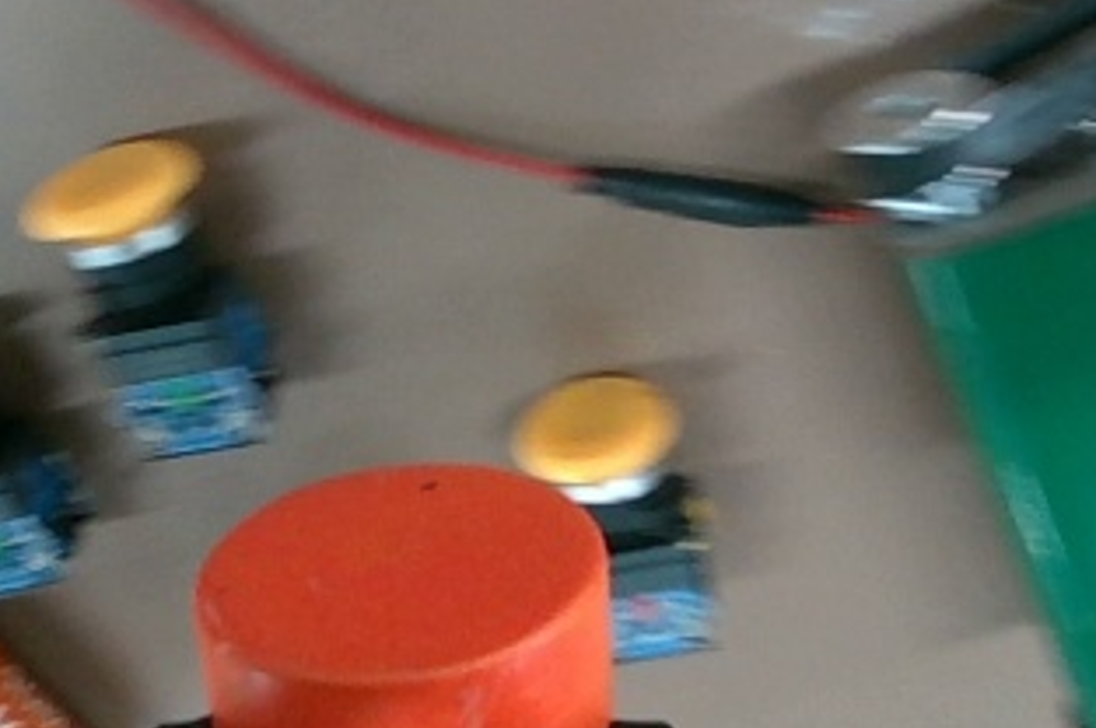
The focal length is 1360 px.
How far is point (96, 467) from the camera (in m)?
0.397
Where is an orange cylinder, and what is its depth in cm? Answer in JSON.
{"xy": [407, 649], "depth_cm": 13.5}
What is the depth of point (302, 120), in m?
0.336
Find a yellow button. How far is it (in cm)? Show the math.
Position in the image: (127, 187)
Endpoints: (27, 231), (198, 158)
Apparent size = sqrt((198 - 27)^2 + (231 - 158)^2) = 186 px
Physical size: about 4.4 cm
Depth = focal length * physical size / apparent size = 1360 * 4.4 / 186 = 32.2 cm
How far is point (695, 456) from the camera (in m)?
0.379
